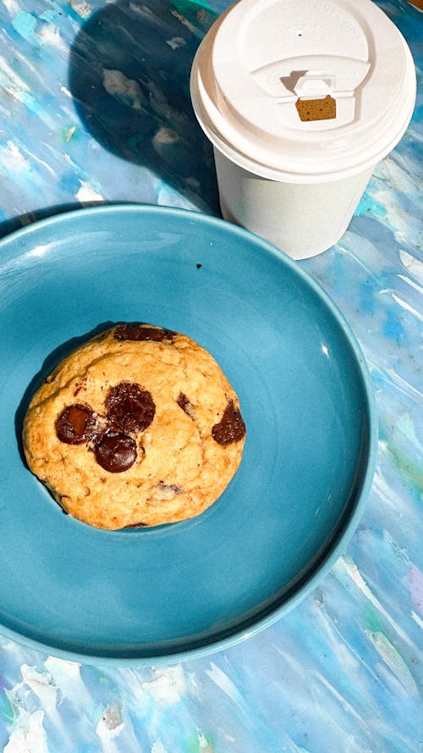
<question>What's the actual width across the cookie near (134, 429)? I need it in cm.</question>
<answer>8.6 centimetres</answer>
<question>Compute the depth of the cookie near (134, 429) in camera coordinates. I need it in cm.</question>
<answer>43.0 centimetres</answer>
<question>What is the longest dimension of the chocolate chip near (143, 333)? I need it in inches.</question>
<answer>1.0 inches</answer>
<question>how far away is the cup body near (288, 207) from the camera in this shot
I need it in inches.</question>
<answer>17.8 inches</answer>
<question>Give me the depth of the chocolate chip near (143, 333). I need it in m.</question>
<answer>0.453 metres</answer>
